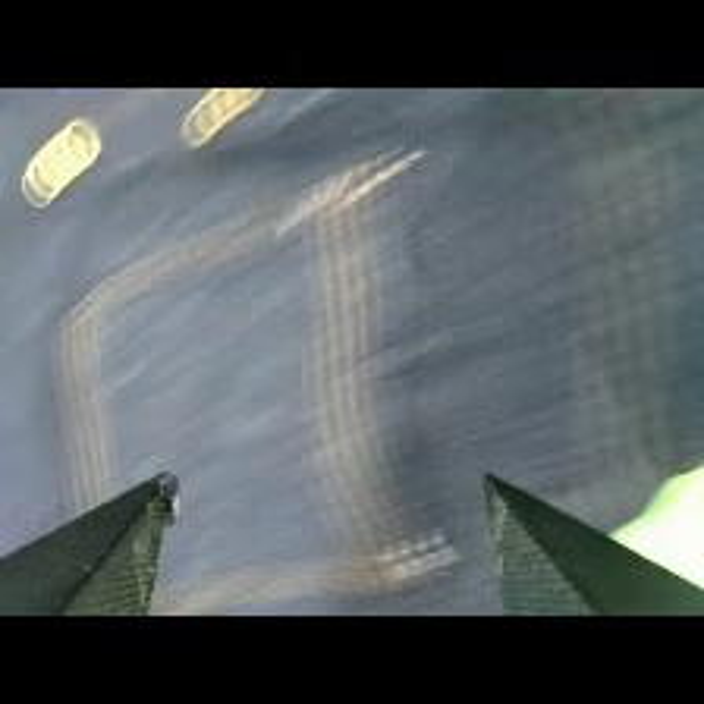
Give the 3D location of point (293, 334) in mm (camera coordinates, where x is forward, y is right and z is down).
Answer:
(293, -5, -23)

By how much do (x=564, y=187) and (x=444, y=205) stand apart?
4.1 centimetres

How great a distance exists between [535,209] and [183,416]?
170 millimetres

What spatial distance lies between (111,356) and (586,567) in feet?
0.888

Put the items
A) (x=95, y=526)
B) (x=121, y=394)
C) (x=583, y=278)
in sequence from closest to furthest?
(x=95, y=526), (x=583, y=278), (x=121, y=394)

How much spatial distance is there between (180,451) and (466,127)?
17.9cm

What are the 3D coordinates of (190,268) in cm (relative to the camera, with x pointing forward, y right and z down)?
(31.9, -5.2, -5.4)

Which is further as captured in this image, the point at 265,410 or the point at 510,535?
the point at 265,410

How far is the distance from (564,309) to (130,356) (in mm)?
195

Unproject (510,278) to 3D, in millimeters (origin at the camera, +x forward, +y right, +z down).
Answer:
(251, 71, -40)

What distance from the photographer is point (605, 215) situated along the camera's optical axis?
9.34 inches

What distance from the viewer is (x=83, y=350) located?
35.7cm

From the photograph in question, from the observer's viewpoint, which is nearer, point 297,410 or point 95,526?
point 95,526

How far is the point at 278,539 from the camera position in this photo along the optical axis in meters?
0.301

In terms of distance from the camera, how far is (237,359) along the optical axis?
1.008 ft

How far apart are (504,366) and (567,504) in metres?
0.052

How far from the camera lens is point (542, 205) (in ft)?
0.807

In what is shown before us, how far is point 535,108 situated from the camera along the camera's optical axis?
0.247 meters

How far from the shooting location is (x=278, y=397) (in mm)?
298

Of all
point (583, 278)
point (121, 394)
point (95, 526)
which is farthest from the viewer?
point (121, 394)

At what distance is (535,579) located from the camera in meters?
0.137

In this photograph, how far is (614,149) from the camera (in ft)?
0.773
